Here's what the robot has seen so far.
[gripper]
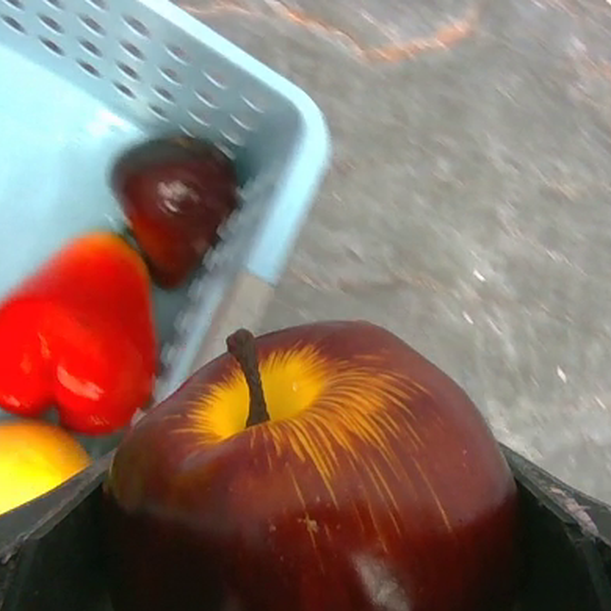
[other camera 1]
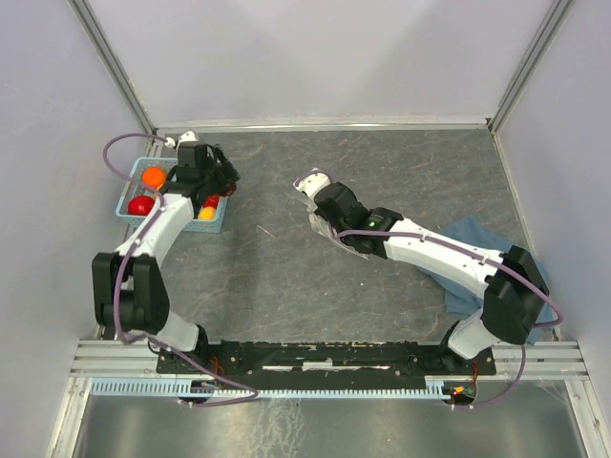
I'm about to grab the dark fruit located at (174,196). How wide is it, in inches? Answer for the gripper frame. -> About 1.8 inches
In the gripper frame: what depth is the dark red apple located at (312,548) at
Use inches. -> About 3.2 inches
